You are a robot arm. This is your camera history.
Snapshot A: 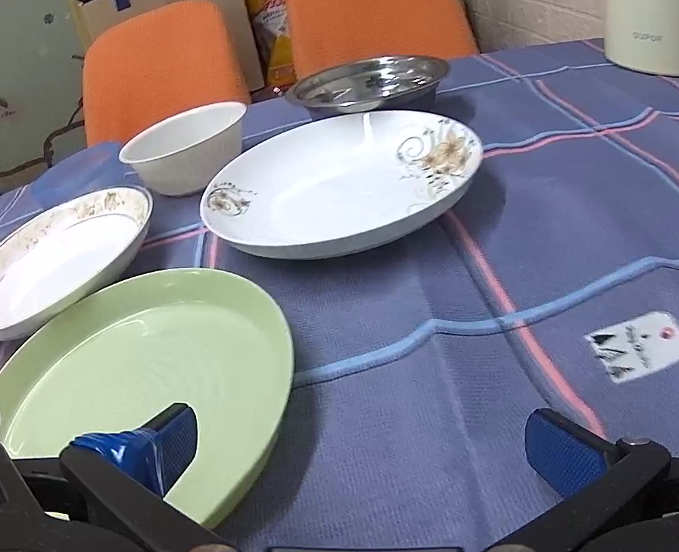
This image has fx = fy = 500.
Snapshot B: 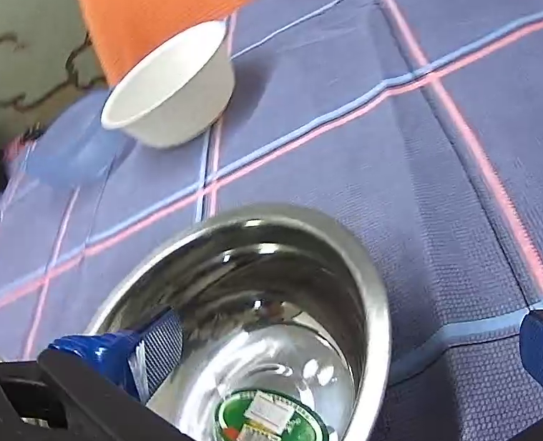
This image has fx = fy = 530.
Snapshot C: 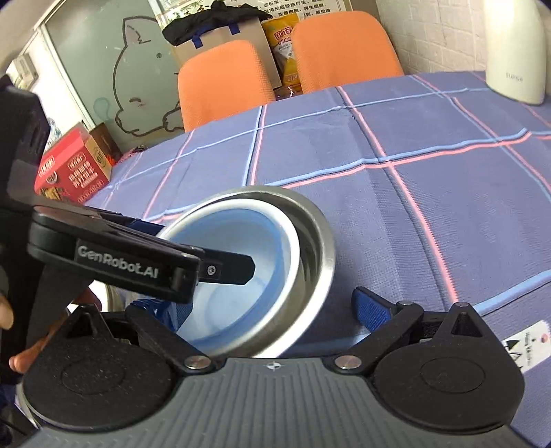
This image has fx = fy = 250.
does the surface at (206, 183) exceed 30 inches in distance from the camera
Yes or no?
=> no
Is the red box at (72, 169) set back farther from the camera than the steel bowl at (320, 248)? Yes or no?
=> yes
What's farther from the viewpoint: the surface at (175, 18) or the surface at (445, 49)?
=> The surface at (175, 18), I'd say.
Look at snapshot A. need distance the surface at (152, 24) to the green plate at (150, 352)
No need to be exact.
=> Around 35 inches.
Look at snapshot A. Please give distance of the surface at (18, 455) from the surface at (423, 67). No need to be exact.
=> Straight line: 17 inches.
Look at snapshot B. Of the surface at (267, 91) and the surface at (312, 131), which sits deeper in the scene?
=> The farther one is the surface at (267, 91).
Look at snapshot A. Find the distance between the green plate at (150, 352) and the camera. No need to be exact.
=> 10 inches, roughly.
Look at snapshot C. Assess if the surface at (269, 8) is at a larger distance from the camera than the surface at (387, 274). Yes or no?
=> yes
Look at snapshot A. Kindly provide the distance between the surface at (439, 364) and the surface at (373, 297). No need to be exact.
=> Close to 2 inches.
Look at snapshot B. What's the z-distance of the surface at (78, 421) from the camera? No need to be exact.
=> 3 inches.
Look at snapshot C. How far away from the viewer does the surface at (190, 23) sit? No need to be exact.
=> It's 34 inches away.
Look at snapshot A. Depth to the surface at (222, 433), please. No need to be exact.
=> Looks like 8 inches.
